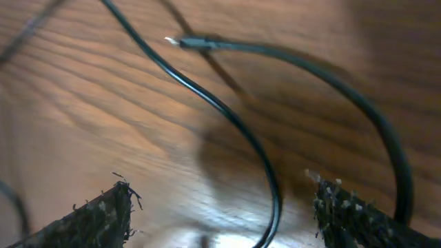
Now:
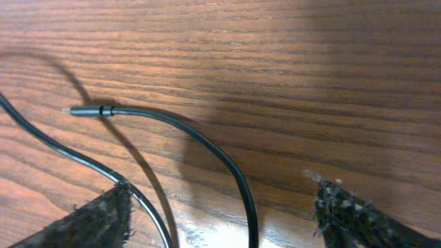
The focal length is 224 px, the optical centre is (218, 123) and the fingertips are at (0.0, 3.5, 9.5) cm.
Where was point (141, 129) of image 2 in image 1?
[252, 70]
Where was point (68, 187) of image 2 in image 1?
[162, 123]
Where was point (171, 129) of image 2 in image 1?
[289, 72]
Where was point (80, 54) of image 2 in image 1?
out of view
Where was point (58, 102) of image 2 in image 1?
[156, 34]
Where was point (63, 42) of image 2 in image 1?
out of view
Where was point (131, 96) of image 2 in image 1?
[243, 33]
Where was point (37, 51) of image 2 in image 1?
out of view
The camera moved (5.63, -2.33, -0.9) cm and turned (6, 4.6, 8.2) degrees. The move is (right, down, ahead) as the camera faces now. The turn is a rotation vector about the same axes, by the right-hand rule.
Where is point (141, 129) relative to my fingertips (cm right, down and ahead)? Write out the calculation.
In image 1: (252, 70)
Lens distortion: small
Corrected for the turn = (252, 70) rotated by (-6, -4.6, -8.2) degrees = (227, 92)
Shift in x = 227 - 141 = 86 px
Pixels from centre = 227 - 218 = 9 px
Depth = (focal length * move right - pixels from centre * move ahead) / shift = (224 * 5.63 - 9 * (-0.9)) / 86 = (1261.12 - (-8.1)) / 86 = 1269.22 / 86 = 14.8 cm
Right of the camera = (x - centre x) * depth / focal length = (141 - 218) * 14.8 / 224 = -5.1 cm
Down from the camera = (y - centre y) * depth / focal length = (129 - 123) * 14.8 / 224 = 0.4 cm
Offset = (right, down, depth) - fingertips = (-5.1, 0.4, 14.8) - (0.0, 3.5, 9.5) = (-5.1, -3.1, 5.3) cm
Between the fingers? no
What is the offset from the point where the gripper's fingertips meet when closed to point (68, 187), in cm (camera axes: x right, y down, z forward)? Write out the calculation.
In image 1: (162, 123)
Lens distortion: small
Corrected for the turn = (162, 123) rotated by (-6, -4.6, -8.2) degrees = (144, 156)
Shift in x = 144 - 68 = 76 px
Pixels from centre = 144 - 218 = -74 px
Depth = (focal length * move right - pixels from centre * move ahead) / shift = (224 * 5.63 - (-74) * (-0.9)) / 76 = (1261.12 - 66.6) / 76 = 1194.52 / 76 = 15.7 cm
Right of the camera = (x - centre x) * depth / focal length = (68 - 218) * 15.7 / 224 = -10.5 cm
Down from the camera = (y - centre y) * depth / focal length = (187 - 123) * 15.7 / 224 = 4.5 cm
Offset = (right, down, depth) - fingertips = (-10.5, 4.5, 15.7) - (0.0, 3.5, 9.5) = (-10.5, 1.0, 6.2) cm
Between the fingers? no
